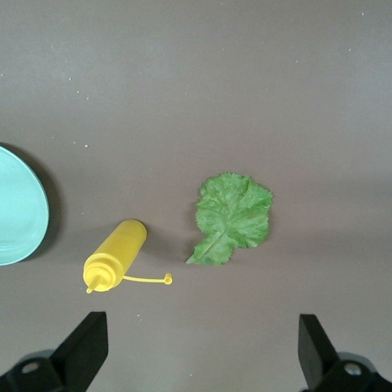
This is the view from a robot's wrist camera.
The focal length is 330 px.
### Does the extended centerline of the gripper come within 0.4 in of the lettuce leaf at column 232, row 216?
No.

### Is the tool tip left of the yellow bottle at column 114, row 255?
No.

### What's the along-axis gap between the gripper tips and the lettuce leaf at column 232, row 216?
Roughly 33.6 cm.

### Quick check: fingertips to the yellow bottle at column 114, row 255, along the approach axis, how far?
23.0 cm or so.

